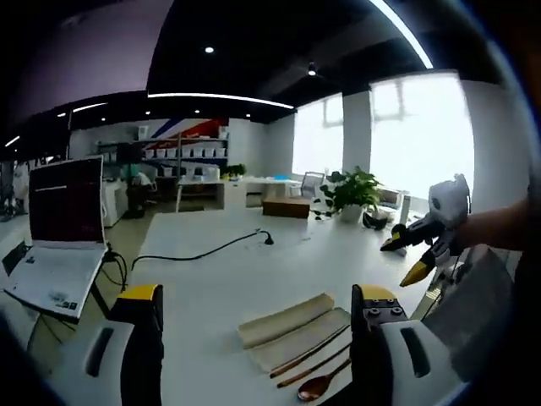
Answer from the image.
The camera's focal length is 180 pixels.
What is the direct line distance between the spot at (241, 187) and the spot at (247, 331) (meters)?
Roughly 2.911 m.

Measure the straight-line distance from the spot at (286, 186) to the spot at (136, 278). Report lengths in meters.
Roughly 3.175 m.

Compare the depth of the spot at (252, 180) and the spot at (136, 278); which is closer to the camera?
The spot at (136, 278).

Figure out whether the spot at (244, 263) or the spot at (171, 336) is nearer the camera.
The spot at (171, 336).

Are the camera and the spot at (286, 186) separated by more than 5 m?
No.

